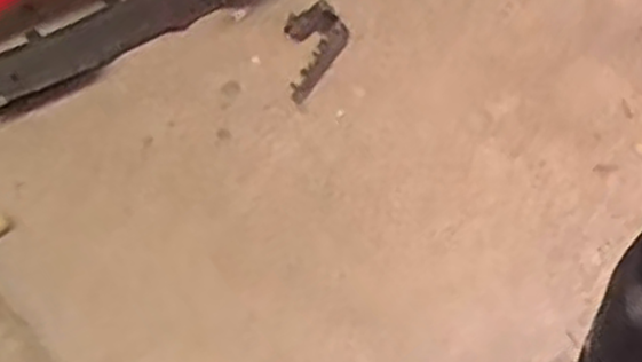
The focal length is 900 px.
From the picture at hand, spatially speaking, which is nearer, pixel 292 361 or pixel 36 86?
pixel 292 361

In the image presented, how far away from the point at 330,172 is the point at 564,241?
390 mm

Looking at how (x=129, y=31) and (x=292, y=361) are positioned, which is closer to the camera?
(x=292, y=361)

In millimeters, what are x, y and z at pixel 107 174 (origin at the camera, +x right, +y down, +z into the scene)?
(-342, -11, 1463)

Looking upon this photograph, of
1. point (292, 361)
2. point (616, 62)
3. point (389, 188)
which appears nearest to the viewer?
point (292, 361)

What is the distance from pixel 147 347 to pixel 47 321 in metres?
0.16

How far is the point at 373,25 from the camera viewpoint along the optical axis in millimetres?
1685

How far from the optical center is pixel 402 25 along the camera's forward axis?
5.555 ft

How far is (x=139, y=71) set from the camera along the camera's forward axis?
61.86 inches

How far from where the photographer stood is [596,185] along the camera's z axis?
147.3 centimetres

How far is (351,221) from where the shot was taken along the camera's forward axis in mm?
1420

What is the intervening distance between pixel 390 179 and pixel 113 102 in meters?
0.48

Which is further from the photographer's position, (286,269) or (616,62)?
(616,62)

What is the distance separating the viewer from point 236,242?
1.39 m

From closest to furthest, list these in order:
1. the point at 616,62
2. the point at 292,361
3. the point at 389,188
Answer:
the point at 292,361 → the point at 389,188 → the point at 616,62

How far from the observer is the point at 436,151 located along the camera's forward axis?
152.7 cm

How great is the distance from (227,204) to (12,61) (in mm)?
472

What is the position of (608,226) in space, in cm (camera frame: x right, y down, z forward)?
(46.0, 7.2, 142.4)

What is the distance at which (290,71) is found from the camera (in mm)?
1591

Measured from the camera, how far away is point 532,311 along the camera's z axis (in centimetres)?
133.7

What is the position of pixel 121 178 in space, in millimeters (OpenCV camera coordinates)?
(-318, -5, 1460)

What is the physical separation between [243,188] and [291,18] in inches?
15.25

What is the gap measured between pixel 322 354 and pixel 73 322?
367mm
